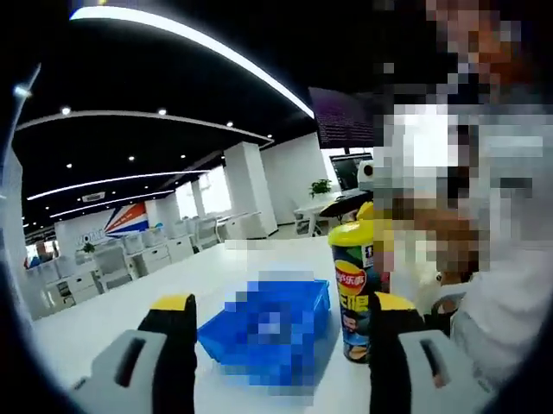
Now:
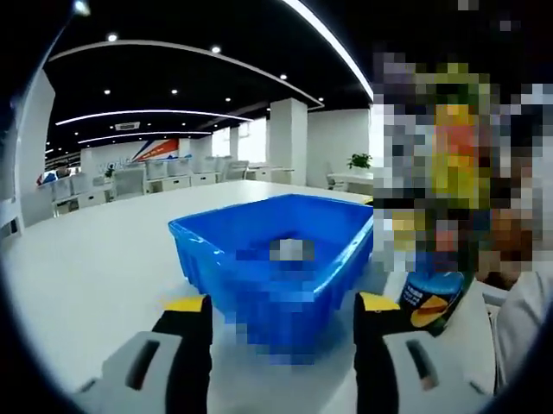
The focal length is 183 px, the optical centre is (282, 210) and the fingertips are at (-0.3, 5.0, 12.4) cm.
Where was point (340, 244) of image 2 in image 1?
[302, 312]
